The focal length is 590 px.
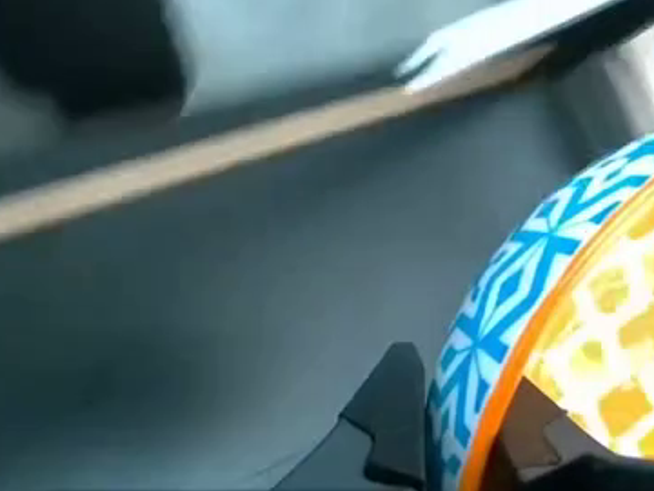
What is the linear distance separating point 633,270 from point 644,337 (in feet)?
0.05

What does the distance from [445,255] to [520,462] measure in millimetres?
227

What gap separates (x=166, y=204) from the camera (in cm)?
22.1

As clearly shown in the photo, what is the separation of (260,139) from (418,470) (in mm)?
200

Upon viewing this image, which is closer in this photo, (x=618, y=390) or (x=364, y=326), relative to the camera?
(x=618, y=390)

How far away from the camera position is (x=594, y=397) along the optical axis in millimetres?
112

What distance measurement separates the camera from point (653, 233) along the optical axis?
111 mm

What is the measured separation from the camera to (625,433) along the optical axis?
114 mm

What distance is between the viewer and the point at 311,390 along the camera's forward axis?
0.762ft

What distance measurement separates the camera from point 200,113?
0.24 m

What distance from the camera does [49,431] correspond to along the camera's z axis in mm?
185

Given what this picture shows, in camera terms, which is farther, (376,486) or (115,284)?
(115,284)

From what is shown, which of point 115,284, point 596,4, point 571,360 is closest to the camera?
point 571,360

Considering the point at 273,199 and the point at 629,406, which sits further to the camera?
the point at 273,199

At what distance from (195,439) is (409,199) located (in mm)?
144

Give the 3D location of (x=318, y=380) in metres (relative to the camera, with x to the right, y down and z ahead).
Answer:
(-0.003, 0.054, 0.234)

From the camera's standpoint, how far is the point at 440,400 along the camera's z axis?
0.08 metres

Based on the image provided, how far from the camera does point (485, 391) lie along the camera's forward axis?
0.07 meters

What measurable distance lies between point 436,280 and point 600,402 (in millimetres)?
166

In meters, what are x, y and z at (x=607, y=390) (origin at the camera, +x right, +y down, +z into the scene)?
(0.056, 0.029, 0.113)

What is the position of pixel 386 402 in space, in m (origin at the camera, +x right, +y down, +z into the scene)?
(0.008, 0.021, 0.078)

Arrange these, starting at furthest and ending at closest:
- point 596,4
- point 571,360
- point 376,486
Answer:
point 596,4, point 571,360, point 376,486

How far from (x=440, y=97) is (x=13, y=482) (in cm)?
24.9
